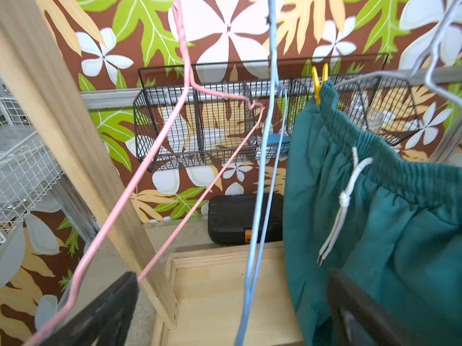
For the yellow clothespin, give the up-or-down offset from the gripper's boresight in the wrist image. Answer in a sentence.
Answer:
In the end effector frame, the vertical misalignment between the approach axis and the yellow clothespin is 63 mm up.
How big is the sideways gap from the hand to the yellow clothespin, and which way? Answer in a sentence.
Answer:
The side offset from the fingertips to the yellow clothespin works out to 134 mm to the right.
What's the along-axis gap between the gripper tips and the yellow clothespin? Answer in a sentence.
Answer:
In the pointing direction, the distance still to close between the jaws and the yellow clothespin is 277 mm.
